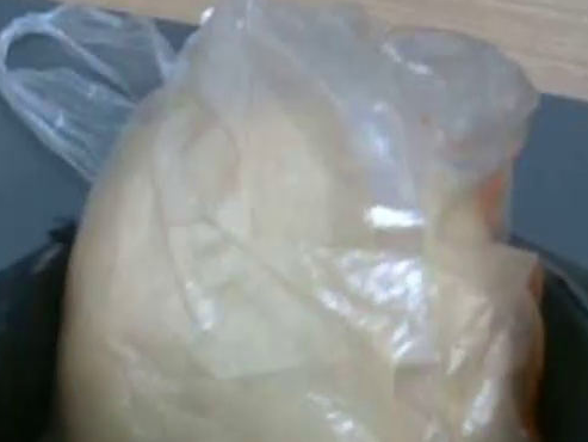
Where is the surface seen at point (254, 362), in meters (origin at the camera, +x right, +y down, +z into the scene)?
(-0.006, 0.015, 0.084)

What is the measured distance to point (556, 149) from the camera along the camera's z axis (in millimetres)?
170

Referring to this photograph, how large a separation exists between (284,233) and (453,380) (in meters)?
0.031

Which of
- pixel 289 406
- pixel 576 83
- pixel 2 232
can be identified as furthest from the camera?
pixel 576 83

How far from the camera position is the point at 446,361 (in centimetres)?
9.0

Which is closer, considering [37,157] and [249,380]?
[249,380]

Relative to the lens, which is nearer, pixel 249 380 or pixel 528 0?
pixel 249 380

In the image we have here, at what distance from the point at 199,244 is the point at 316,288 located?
0.061 ft

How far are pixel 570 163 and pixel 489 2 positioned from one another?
67mm

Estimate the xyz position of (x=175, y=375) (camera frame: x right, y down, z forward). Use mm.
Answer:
(-18, 17, 85)

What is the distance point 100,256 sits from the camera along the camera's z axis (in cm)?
9.3

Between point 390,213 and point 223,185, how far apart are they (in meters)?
0.027

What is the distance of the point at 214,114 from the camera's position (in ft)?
0.322

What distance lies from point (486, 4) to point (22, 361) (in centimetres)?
18.3

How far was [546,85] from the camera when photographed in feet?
0.624

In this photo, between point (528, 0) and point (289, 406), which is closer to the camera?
point (289, 406)

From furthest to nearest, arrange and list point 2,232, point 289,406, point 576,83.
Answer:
1. point 576,83
2. point 2,232
3. point 289,406

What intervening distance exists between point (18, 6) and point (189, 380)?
0.144 m

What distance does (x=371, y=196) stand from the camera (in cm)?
9.3

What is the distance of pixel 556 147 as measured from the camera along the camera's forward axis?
0.560ft

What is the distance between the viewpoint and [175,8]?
195 millimetres

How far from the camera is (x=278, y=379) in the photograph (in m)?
0.084

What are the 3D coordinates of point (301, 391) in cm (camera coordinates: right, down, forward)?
(0.1, 1.8, 8.3)
